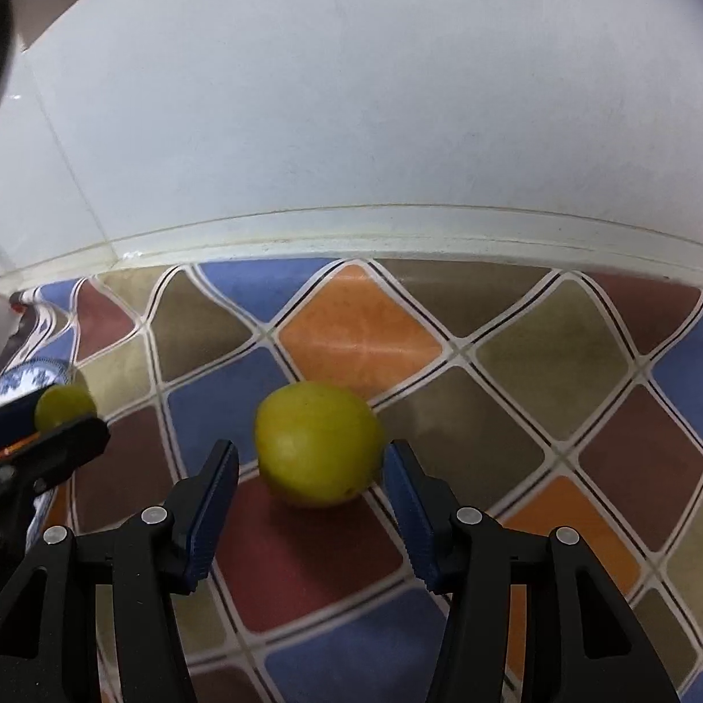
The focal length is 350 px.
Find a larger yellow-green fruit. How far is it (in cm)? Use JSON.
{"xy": [319, 442], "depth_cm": 11.1}
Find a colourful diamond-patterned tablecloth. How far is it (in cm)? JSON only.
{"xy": [507, 371], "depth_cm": 15.5}
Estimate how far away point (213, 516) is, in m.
0.085
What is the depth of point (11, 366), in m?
0.277
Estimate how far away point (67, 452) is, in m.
0.100
